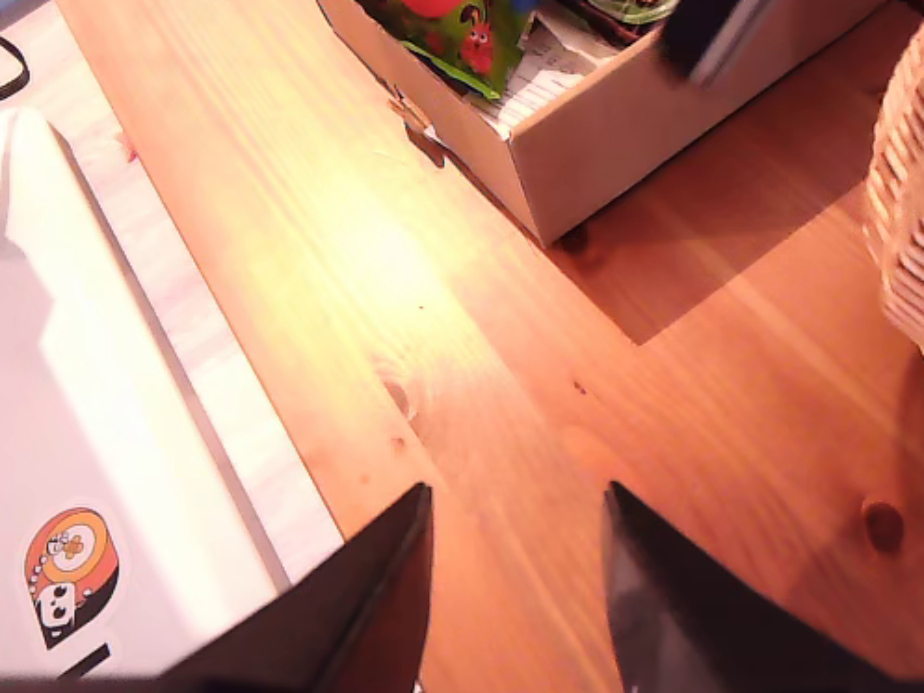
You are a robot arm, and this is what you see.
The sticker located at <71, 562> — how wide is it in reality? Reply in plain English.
To grasp the sticker located at <71, 562>, the gripper must open about 38 millimeters.

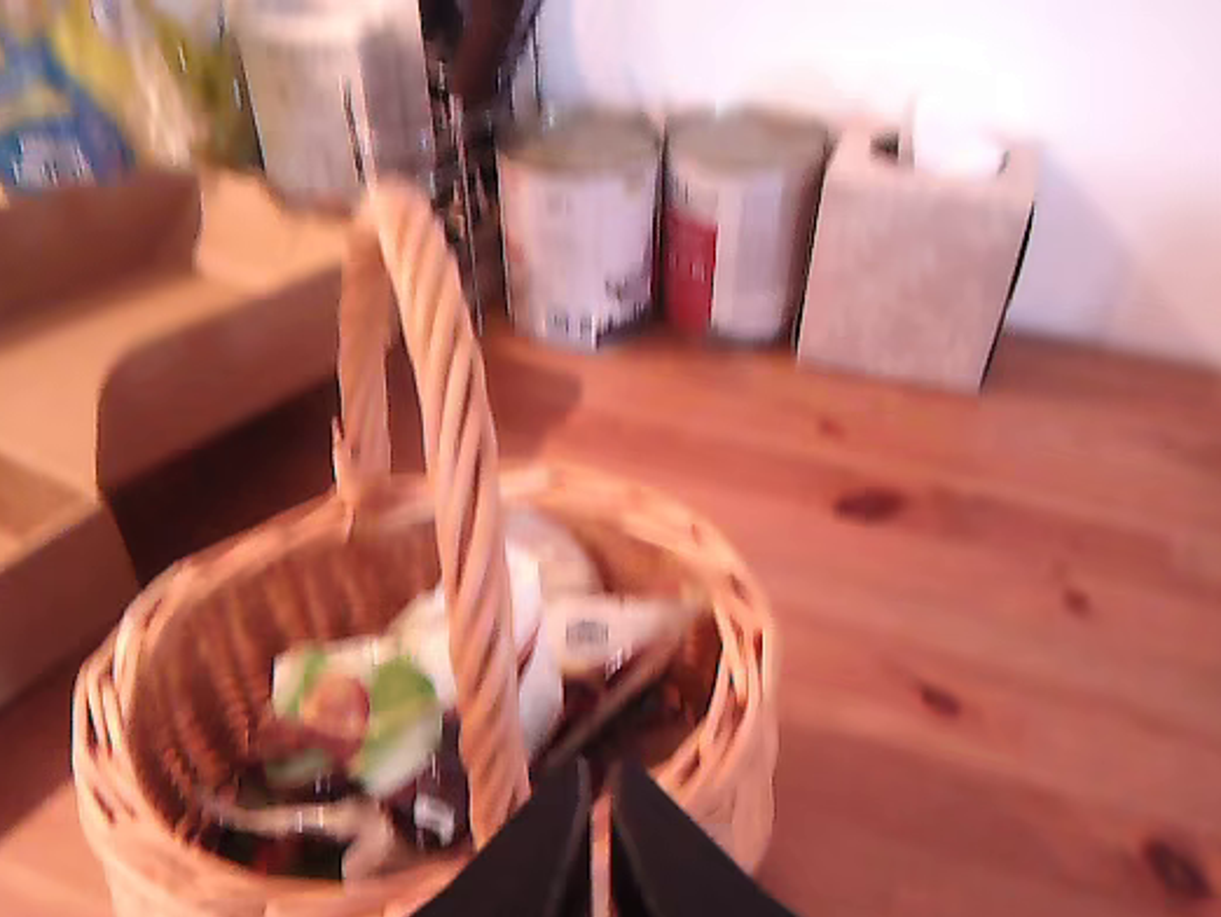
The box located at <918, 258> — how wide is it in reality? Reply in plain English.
To grasp the box located at <918, 258>, the gripper must open about 111 millimeters.

